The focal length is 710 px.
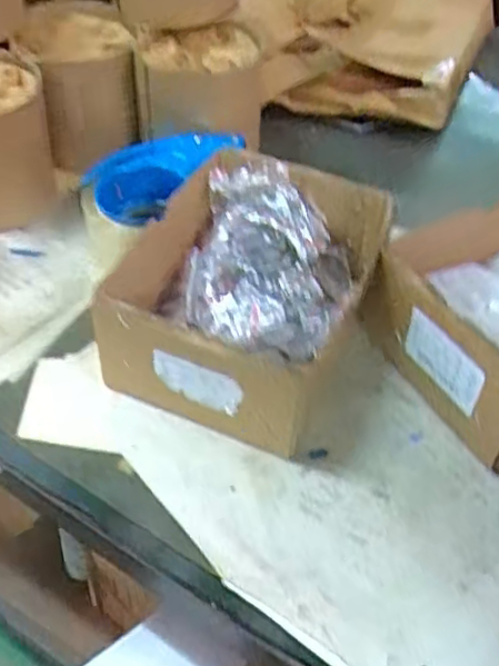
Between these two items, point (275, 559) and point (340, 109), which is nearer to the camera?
point (275, 559)

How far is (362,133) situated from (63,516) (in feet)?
1.727

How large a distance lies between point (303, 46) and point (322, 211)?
0.353 meters

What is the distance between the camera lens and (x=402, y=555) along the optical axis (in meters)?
0.440

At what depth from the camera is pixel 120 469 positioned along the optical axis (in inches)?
18.43

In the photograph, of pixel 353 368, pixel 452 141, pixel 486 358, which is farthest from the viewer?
pixel 452 141

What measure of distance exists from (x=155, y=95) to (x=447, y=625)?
0.516m

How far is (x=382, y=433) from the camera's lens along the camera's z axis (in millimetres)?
504

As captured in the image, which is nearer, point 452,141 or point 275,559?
point 275,559

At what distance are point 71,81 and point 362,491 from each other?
45.6 centimetres

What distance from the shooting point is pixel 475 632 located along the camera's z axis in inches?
15.96

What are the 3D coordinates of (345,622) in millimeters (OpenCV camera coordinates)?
(55, 166, 403)

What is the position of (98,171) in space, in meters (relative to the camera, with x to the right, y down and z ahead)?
(-0.130, -0.137, 0.612)

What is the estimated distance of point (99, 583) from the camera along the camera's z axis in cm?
72.1

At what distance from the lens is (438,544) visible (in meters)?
0.445

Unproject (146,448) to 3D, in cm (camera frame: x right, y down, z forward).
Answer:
(-7.1, 7.9, 48.0)

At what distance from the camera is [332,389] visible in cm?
52.1

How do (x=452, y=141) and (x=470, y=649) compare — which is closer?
(x=470, y=649)

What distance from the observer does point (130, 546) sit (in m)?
0.435

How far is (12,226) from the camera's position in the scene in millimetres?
650

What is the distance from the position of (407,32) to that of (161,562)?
688 mm

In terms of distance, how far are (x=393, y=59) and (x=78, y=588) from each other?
72.0cm

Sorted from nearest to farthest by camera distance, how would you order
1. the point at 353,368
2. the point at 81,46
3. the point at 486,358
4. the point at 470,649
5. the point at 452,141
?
1. the point at 470,649
2. the point at 486,358
3. the point at 353,368
4. the point at 81,46
5. the point at 452,141
